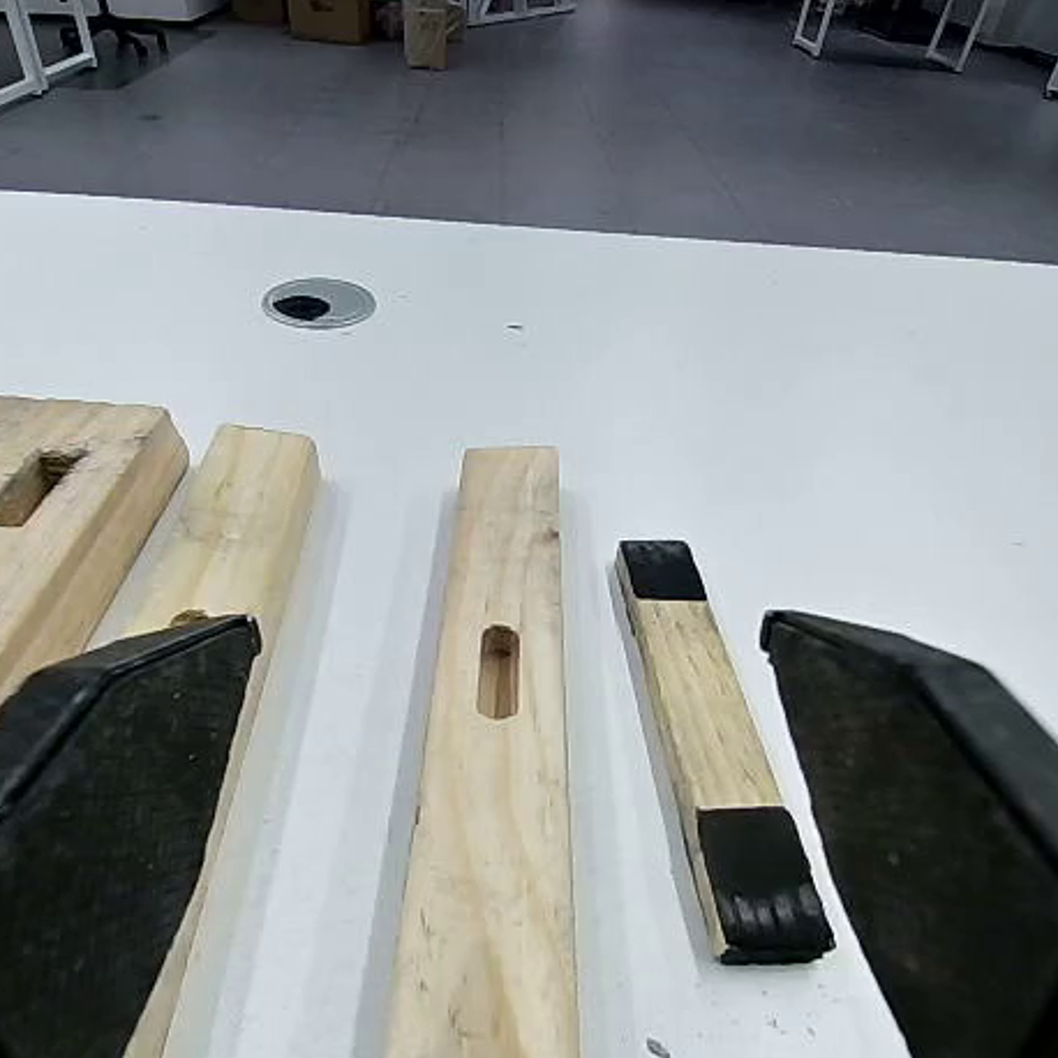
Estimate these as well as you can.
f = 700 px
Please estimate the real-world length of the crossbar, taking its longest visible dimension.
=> around 0.134 meters
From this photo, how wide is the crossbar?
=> About 0.029 meters, judging by the image.
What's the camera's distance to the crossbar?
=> Somewhere near 0.196 meters.
